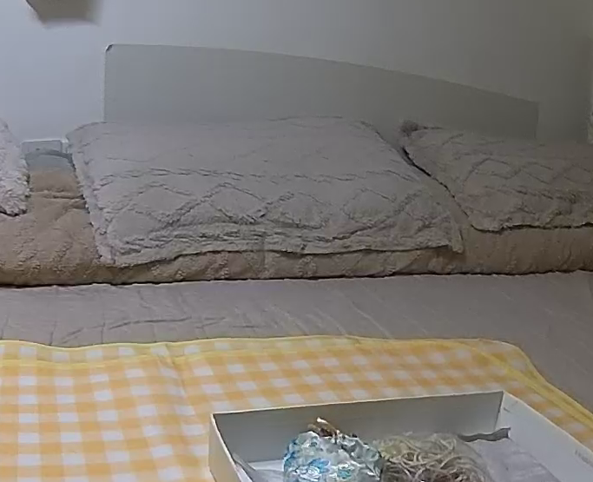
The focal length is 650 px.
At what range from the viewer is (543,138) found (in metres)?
1.805

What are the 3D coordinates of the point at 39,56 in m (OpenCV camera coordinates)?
(-0.523, -0.422, 1.290)

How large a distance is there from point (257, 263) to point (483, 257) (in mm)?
487

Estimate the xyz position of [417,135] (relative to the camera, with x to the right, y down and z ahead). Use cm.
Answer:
(30.4, -27.3, 160.2)

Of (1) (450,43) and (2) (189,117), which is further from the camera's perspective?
(1) (450,43)

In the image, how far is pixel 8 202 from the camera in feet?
3.356

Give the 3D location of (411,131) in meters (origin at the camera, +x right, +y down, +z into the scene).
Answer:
(0.295, -0.285, 1.621)

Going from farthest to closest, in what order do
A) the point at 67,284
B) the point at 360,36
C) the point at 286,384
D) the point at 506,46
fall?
the point at 506,46, the point at 360,36, the point at 67,284, the point at 286,384

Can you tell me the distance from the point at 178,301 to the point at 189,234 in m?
0.151

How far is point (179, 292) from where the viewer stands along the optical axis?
3.317 ft

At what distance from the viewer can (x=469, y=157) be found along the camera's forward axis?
1.471 m

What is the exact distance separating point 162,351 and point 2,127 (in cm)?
64.6

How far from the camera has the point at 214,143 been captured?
1273 millimetres

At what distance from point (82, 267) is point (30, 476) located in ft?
1.841

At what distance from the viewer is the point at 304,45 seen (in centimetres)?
150.0

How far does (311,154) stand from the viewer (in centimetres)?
131.9

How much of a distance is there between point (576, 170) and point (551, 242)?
0.281 meters

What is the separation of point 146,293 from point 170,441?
0.466m

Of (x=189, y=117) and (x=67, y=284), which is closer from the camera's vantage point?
(x=67, y=284)

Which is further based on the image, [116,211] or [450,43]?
[450,43]

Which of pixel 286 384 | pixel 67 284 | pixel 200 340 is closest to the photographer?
pixel 286 384

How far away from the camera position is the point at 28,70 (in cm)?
128.7

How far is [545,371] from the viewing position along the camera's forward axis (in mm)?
843
